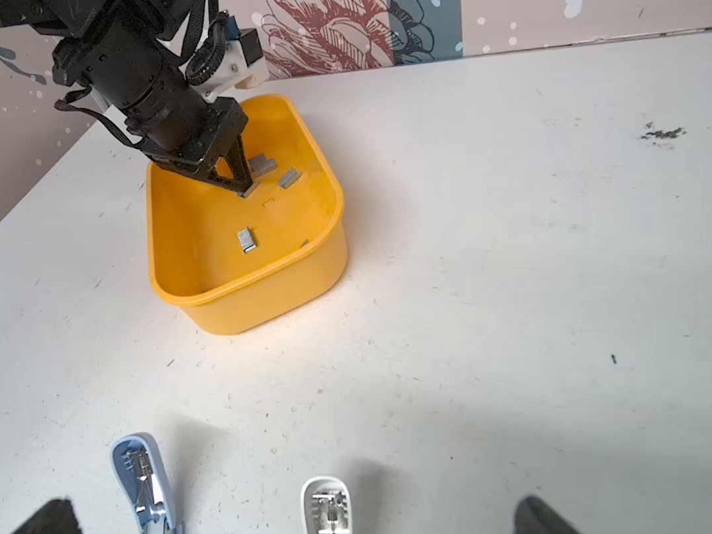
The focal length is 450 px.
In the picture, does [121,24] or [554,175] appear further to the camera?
[554,175]

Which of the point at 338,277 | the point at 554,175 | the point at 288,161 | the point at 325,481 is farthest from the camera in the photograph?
the point at 288,161

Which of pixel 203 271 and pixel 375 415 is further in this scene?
pixel 203 271

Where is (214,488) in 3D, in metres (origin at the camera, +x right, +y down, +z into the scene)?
(-0.095, 0.138, 0.287)

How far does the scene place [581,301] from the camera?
31.7 cm

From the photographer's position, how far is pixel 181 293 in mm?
347

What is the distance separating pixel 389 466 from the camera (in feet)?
0.90

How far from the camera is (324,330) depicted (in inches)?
13.61

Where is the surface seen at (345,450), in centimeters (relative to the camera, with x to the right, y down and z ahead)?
(-0.9, 10.9, 28.6)

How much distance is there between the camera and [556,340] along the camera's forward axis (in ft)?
1.00

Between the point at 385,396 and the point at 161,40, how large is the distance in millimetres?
307

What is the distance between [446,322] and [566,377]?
7.7cm

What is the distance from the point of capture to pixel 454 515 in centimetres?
25.3

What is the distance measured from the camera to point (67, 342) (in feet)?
1.31

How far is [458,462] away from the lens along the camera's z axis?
0.27 metres

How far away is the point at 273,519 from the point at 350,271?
18.2 centimetres

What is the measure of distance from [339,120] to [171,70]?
0.716ft

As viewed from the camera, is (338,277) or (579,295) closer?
(579,295)

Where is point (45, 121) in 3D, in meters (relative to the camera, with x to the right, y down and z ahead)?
(-0.533, -0.234, 0.695)

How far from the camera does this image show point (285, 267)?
1.020 feet

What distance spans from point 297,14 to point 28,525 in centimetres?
64.1

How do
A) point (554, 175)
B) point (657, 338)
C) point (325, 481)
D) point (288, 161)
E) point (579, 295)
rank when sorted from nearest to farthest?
point (325, 481) < point (657, 338) < point (579, 295) < point (554, 175) < point (288, 161)

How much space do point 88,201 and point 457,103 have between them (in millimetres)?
476
